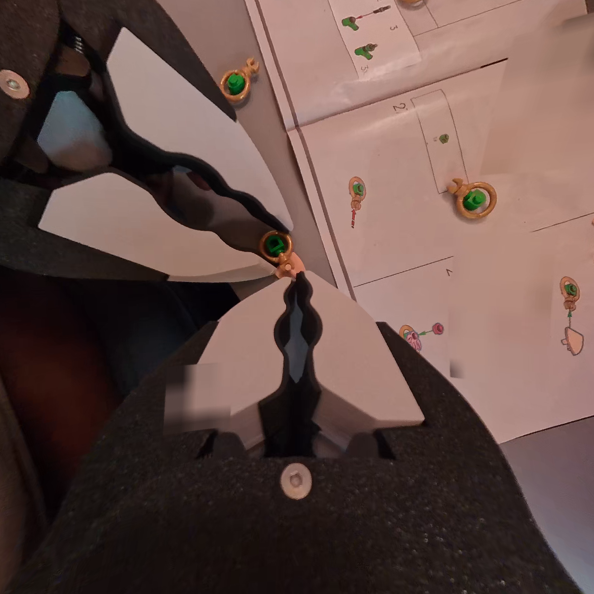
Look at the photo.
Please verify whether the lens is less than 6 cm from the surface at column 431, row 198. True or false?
false
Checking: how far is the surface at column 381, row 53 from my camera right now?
about 15.6 cm
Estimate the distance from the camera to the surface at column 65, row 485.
about 14.8 cm
